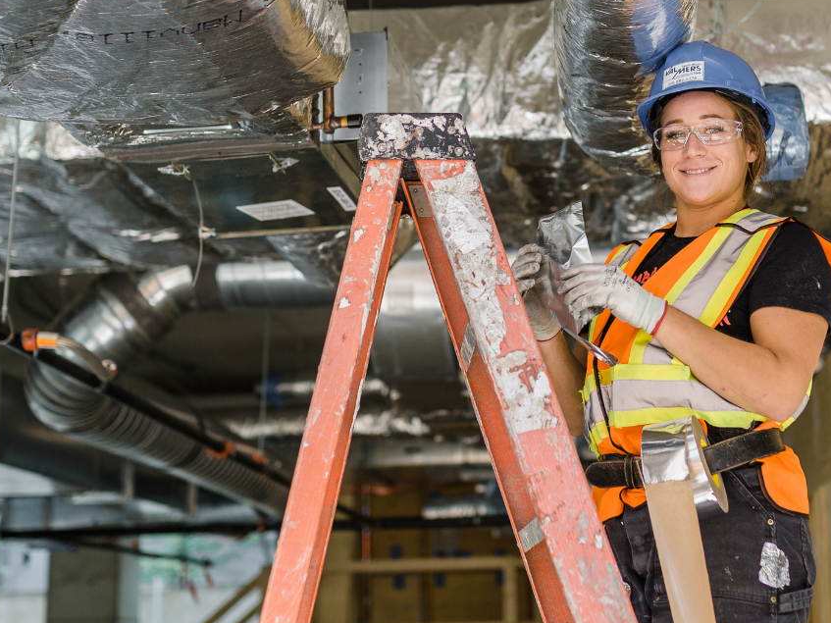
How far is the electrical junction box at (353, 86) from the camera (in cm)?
258.8
